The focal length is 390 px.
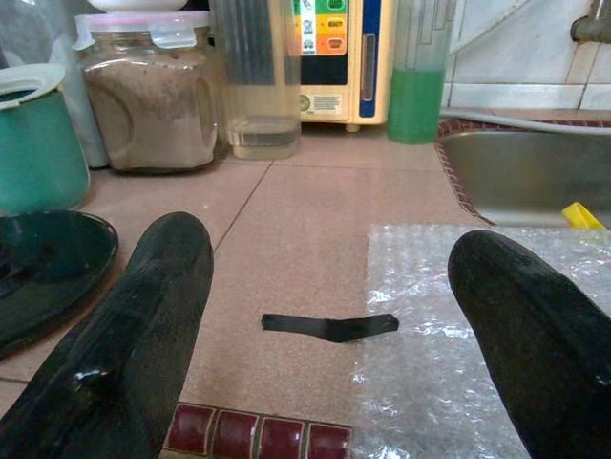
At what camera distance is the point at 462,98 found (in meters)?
0.62

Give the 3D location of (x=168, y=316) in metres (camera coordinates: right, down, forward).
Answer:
(-0.025, 0.016, 0.071)

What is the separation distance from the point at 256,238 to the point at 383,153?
0.736 feet

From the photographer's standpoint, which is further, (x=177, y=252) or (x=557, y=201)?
(x=557, y=201)

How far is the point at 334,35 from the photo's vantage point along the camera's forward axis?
43.3 cm

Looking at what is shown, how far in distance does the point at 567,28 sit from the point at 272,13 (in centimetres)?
45.6

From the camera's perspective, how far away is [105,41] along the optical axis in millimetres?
348

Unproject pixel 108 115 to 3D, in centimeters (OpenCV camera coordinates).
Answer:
(-19.7, -11.3, 38.0)

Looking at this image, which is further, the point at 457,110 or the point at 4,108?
the point at 457,110

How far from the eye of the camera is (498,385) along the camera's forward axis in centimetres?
8.0

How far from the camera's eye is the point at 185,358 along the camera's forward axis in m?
0.08

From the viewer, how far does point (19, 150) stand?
11.86 inches

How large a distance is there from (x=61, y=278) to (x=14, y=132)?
5.39 inches

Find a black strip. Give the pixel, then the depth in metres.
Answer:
(328, 327), 0.215 metres

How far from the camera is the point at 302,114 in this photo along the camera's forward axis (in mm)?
489

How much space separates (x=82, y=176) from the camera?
0.35m

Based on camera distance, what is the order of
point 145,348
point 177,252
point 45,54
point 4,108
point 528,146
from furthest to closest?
point 528,146 → point 45,54 → point 4,108 → point 177,252 → point 145,348

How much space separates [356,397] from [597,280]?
0.503 feet
